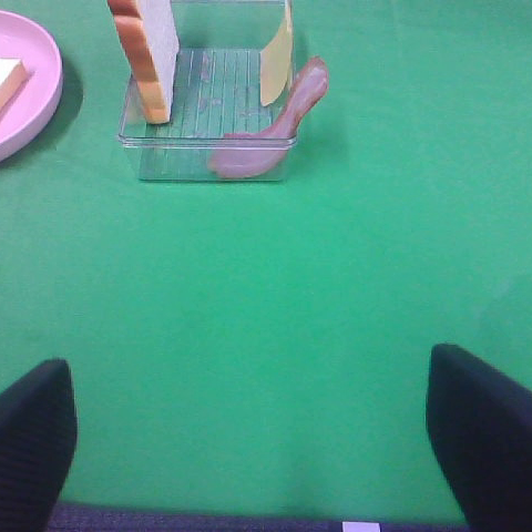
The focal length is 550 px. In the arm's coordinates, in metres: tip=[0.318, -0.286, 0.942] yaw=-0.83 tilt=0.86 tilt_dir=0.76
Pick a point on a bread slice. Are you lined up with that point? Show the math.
Bread slice: at (145, 24)
Spot straight below the gripper: (240, 487)
Error right in the image: about -0.067 m
Error up in the image: about 0.304 m
Image right, in the arm's axes = (cos(yaw), sin(yaw)) = (cos(-0.83), sin(-0.83)) = (0.675, -0.738)
Image up, in the arm's axes = (-sin(yaw), cos(yaw)) = (0.738, 0.675)
Move = error right * image right + error up * image up = -0.067 * (0.675, -0.738) + 0.304 * (0.738, 0.675) = (0.179, 0.255) m
Goal = tip + move = (0.318, -0.286) + (0.179, 0.255) = (0.497, -0.031) m
Length of the move = sqrt(0.179^2 + 0.255^2) = 0.312 m
Lined up (within 0.02 m)? 0.312 >= 0.02, so no
